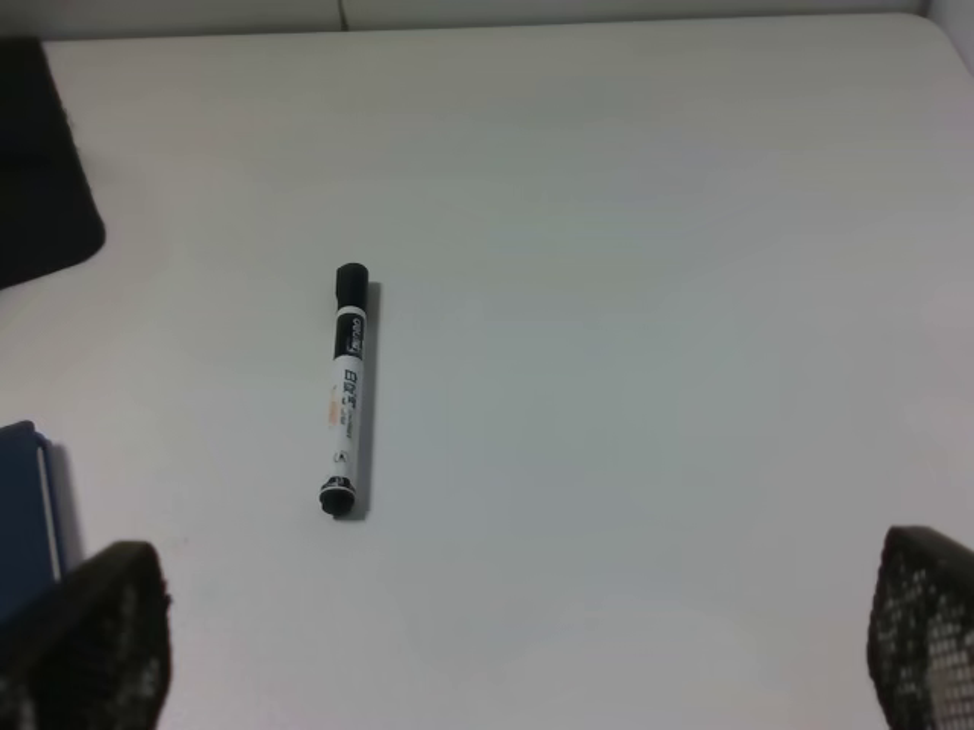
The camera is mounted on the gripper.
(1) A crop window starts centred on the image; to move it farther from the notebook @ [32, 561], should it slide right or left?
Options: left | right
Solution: right
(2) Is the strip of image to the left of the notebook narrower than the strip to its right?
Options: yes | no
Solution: yes
